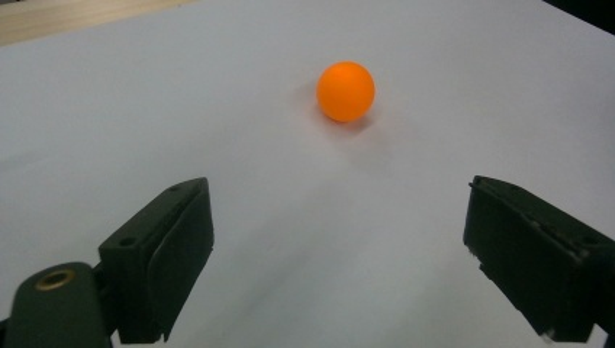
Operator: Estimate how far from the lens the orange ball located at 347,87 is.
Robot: 20.2 cm
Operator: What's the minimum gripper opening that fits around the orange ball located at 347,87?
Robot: 3.8 cm
